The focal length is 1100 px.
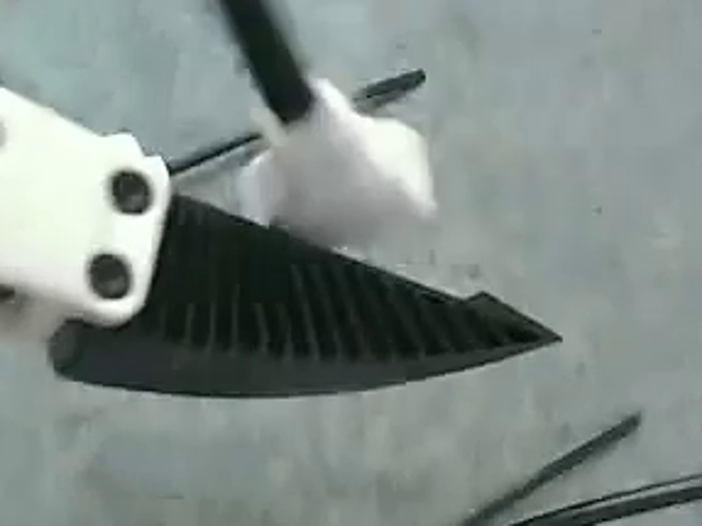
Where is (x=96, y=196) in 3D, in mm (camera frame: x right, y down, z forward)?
(-28, -7, 121)

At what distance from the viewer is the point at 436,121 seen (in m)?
0.466

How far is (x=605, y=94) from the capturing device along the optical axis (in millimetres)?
505

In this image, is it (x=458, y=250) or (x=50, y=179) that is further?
(x=458, y=250)

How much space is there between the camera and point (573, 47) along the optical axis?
511 millimetres

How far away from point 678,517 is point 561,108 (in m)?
0.181

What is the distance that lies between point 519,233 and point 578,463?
0.097 m

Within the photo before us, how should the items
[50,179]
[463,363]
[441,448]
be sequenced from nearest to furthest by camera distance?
[50,179] → [463,363] → [441,448]

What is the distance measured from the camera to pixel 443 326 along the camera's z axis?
0.486 feet

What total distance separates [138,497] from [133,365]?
23.0cm

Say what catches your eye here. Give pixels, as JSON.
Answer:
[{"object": "white plug", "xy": [336, 174]}]

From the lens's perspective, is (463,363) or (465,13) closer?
(463,363)

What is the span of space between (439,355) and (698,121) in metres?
0.405

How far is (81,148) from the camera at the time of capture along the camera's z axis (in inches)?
4.78

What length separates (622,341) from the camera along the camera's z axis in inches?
17.66

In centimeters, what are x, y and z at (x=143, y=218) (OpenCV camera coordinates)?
(-2.3, -0.5, 12.4)

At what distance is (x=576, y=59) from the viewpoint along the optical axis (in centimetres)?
50.9

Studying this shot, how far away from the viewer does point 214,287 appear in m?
0.135
